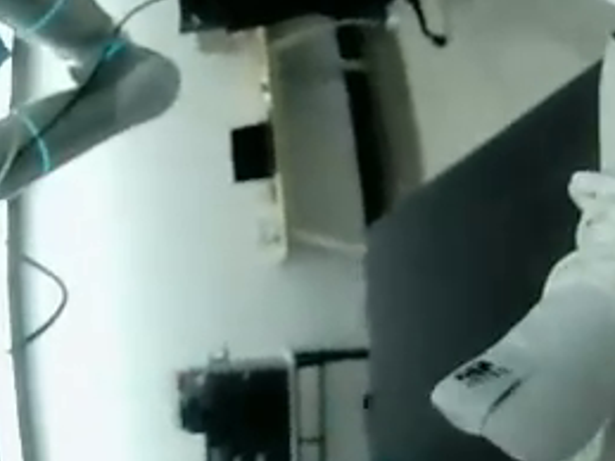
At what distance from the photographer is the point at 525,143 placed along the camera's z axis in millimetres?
371

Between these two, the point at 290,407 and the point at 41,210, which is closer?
the point at 290,407

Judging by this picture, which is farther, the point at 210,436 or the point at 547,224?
the point at 210,436

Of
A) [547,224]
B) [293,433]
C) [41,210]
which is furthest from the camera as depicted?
[41,210]

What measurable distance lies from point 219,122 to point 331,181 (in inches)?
32.22

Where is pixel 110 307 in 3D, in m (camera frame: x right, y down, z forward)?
(-1.250, 0.480, 2.994)

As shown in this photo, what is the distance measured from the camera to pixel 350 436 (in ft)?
10.069

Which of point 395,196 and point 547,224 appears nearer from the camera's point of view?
point 547,224

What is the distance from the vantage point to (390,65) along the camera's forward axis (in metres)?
2.875

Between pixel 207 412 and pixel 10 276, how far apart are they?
1.657m

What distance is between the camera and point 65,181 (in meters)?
3.080

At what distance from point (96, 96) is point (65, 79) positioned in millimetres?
3138

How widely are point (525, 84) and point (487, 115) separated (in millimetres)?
299

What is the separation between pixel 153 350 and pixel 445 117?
2.192 metres

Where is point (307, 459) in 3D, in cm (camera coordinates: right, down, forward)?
(5.0, 145.8, 301.5)

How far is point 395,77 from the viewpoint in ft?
9.253

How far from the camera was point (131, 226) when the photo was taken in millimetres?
3077

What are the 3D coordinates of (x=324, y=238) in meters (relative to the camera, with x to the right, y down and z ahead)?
(0.101, 0.048, 3.051)

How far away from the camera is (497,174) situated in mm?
421

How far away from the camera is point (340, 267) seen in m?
3.185

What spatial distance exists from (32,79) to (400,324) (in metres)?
3.447

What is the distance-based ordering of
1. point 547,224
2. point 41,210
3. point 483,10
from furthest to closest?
point 41,210 → point 483,10 → point 547,224

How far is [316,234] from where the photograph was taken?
3243 mm
